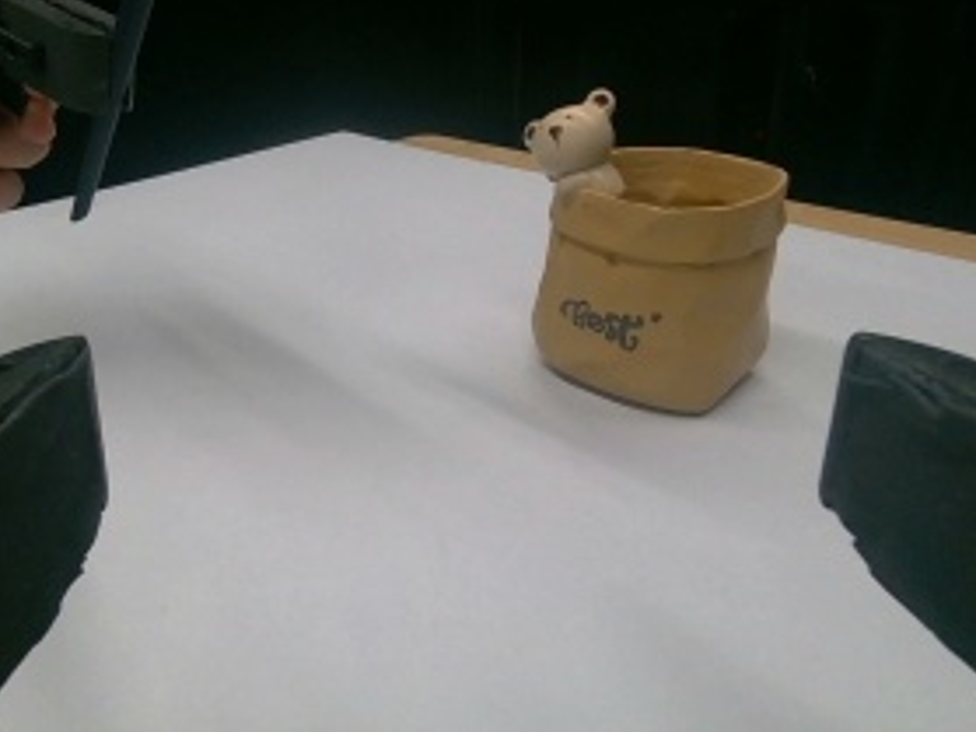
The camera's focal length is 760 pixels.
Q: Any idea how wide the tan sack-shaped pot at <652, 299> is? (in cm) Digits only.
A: 7.4
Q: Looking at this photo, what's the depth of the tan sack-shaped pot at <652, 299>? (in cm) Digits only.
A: 25.1
